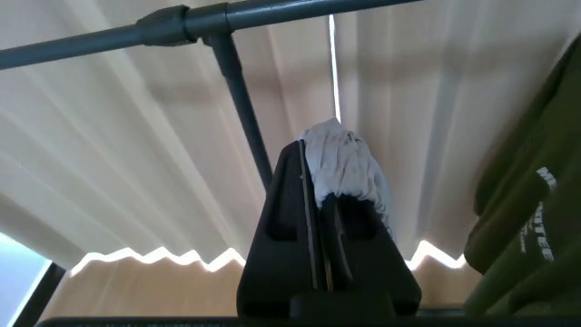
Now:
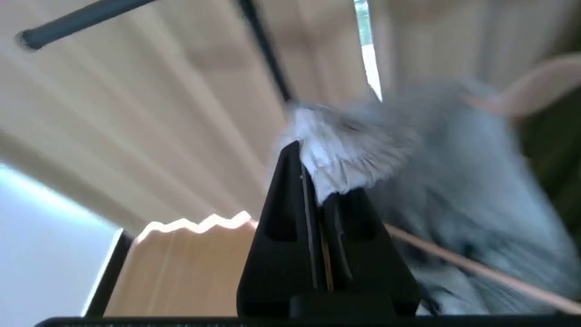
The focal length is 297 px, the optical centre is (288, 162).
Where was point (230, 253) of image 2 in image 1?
[177, 290]
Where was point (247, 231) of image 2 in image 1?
[197, 269]
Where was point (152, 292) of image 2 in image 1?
out of view
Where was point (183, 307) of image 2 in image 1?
out of view
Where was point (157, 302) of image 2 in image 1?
out of view
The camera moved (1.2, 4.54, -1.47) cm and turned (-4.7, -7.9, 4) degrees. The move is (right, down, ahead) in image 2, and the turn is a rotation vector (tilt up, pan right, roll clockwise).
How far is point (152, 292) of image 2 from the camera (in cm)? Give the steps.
Match in image 1: out of view, so can't triangulate
Estimated depth ≈ 143.9 cm
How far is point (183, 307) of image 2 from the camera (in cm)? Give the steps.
Match in image 1: out of view, so can't triangulate
Estimated depth ≈ 135.4 cm
